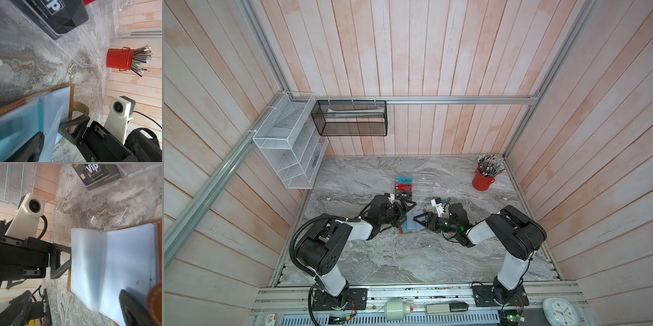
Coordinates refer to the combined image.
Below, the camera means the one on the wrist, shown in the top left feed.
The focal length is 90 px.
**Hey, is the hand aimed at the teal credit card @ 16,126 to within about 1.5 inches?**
no

